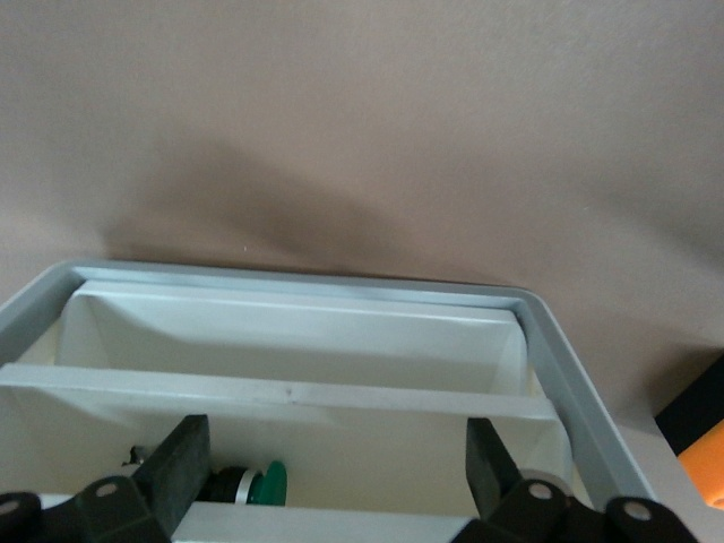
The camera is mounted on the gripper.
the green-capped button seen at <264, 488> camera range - 205 millimetres
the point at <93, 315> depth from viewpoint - 250 millimetres
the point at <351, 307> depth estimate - 250 millimetres
